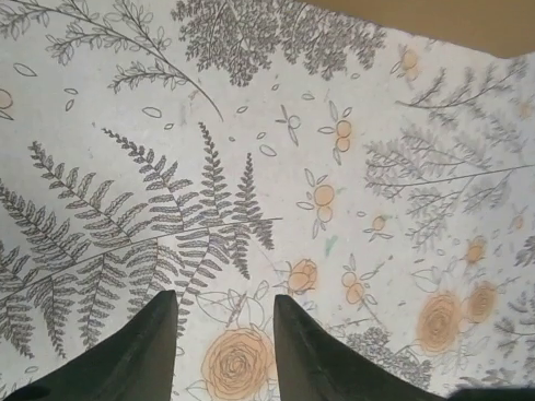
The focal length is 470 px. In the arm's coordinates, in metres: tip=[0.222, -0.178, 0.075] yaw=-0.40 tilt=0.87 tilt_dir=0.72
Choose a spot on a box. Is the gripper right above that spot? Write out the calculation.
Box: at (507, 16)
Spot straight below the gripper: (157, 268)
Error right in the image: about 0.176 m
Error up in the image: about 0.124 m
Image right, in the arm's axes = (cos(yaw), sin(yaw)) = (cos(-0.40), sin(-0.40)) = (0.921, -0.389)
Image up, in the arm's axes = (-sin(yaw), cos(yaw)) = (0.389, 0.921)
Move = error right * image right + error up * image up = 0.176 * (0.921, -0.389) + 0.124 * (0.389, 0.921) = (0.210, 0.046) m
Target = tip + move = (0.222, -0.178) + (0.210, 0.046) = (0.432, -0.132) m
Length of the move = sqrt(0.210^2 + 0.046^2) = 0.215 m
Lined up (within 0.02 m)? 0.215 >= 0.02, so no
